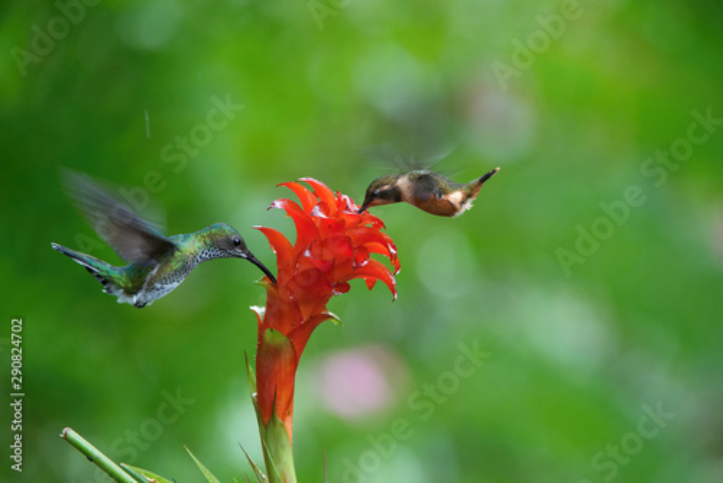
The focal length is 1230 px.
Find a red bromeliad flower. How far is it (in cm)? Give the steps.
Location: (311, 285)
Opposite edges: (268, 462), (346, 195)
Span in pixels = √((346 - 268)² + (462 - 195)²) = 278 px
Physical span ≈ 11.8 cm
Distance from the camera = focal length × physical span / span in pixels = 1230 × 11.8 / 278 = 52.2 cm
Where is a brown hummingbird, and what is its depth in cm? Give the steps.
Location: (425, 191)
Opposite edges: (366, 191), (479, 191)
Span in pixels = 479 - 366 = 113 px
Physical span ≈ 5.5 cm
Distance from the camera = focal length × physical span / span in pixels = 1230 × 5.5 / 113 = 59.9 cm
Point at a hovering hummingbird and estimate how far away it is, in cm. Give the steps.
Location: (145, 248)
Opposite edges: (52, 245), (275, 282)
Span in pixels = √((275 - 52)² + (282 - 245)²) = 226 px
Physical span ≈ 10.1 cm
Distance from the camera = focal length × physical span / span in pixels = 1230 × 10.1 / 226 = 55.0 cm
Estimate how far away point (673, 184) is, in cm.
88.4
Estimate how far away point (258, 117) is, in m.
0.784
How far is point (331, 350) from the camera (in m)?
0.817
